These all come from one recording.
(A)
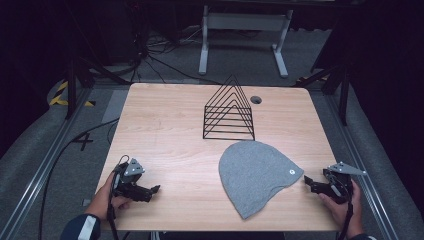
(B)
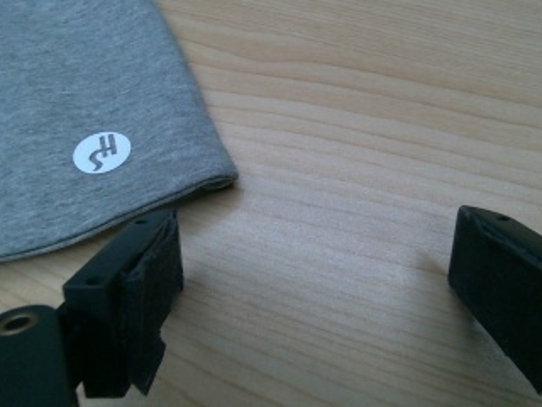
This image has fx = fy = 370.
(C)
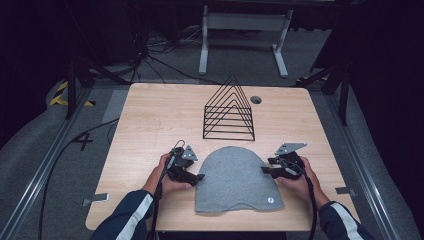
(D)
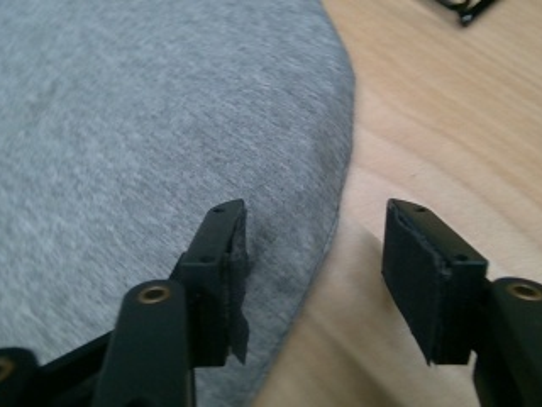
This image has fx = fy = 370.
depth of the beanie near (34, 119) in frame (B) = 130 mm
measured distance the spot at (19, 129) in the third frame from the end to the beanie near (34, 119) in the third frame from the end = 6 mm
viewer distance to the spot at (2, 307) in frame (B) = 103 mm
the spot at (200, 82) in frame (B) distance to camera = 142 mm
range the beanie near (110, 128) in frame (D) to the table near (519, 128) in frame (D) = 142 mm
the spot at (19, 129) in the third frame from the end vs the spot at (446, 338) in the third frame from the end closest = the spot at (446, 338) in the third frame from the end
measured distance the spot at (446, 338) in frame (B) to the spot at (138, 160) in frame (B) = 103 mm
